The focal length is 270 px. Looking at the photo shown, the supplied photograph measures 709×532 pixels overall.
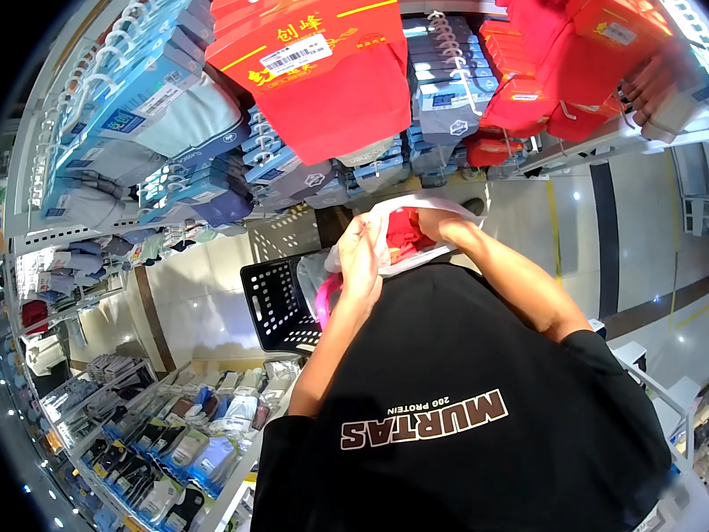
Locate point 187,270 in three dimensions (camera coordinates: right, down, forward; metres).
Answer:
(-1.360, 0.010, 1.896)

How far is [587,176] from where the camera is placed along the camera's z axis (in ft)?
4.028

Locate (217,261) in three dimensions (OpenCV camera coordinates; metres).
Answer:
(-1.019, -0.044, 1.834)

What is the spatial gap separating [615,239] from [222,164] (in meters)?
2.236

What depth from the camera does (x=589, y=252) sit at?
1.325m

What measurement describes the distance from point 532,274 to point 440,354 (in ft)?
0.639

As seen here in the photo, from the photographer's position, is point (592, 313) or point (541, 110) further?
point (592, 313)

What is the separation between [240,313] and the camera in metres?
1.835

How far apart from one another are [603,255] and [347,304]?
1964 millimetres

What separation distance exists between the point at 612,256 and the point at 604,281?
20.0 cm

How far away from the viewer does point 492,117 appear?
0.452 m

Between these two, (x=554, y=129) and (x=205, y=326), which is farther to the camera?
(x=205, y=326)

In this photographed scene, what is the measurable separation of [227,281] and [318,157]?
5.906 feet

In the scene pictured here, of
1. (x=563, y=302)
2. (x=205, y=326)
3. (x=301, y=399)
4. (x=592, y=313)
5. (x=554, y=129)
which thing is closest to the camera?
(x=563, y=302)

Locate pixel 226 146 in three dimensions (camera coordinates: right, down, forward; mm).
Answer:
(-151, -139, 267)

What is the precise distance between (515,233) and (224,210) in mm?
1434

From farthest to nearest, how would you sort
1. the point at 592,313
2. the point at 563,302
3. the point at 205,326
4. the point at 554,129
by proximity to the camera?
the point at 205,326 → the point at 592,313 → the point at 554,129 → the point at 563,302

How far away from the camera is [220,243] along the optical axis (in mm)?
1789

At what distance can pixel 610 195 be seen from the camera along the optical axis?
1198 mm

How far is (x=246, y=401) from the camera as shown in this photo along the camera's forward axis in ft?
3.440

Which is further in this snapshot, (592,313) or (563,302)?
(592,313)

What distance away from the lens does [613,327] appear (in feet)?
4.161

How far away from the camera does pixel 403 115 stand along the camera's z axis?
22.5cm
